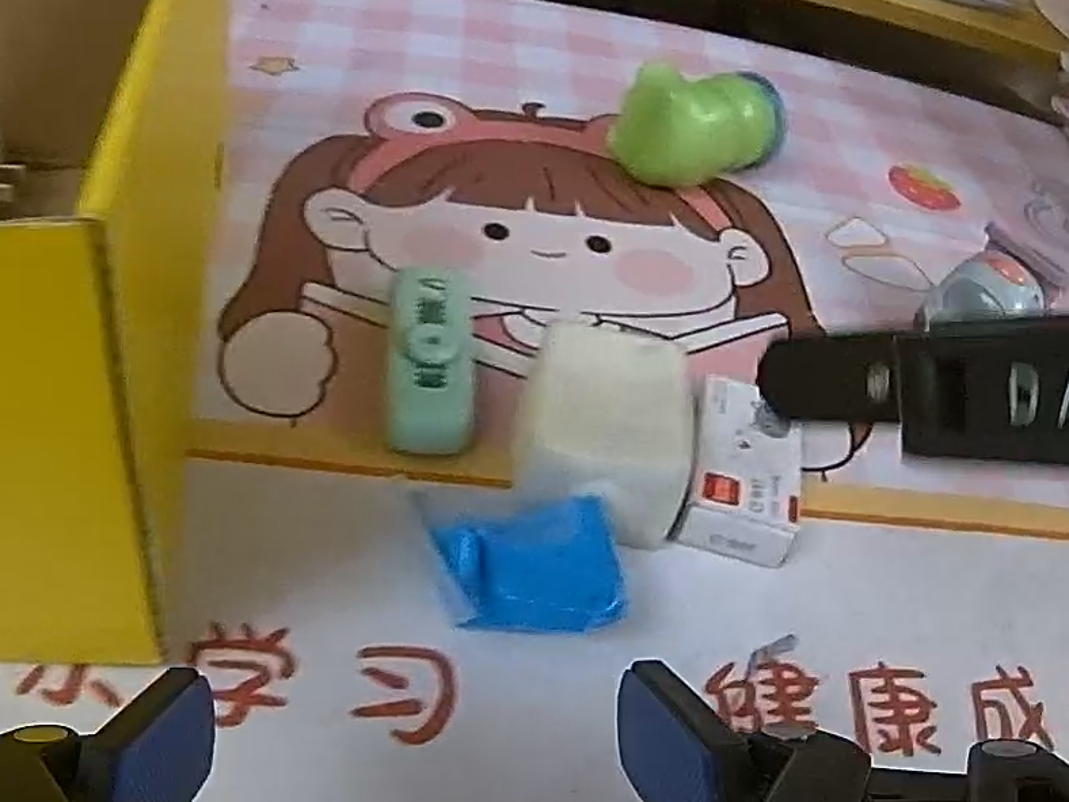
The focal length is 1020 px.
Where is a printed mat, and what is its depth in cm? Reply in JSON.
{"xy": [896, 592], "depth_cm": 25.6}
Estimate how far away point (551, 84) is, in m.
0.45
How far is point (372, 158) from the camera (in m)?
0.38
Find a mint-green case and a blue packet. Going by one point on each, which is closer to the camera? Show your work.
Mint-green case: pixel (430, 361), depth ≈ 27.4 cm
Blue packet: pixel (529, 565), depth ≈ 22.4 cm
Comparison: 22.4 < 27.4
Answer: blue packet
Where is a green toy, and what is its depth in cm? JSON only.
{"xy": [685, 124], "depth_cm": 36.0}
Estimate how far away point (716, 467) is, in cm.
26.0
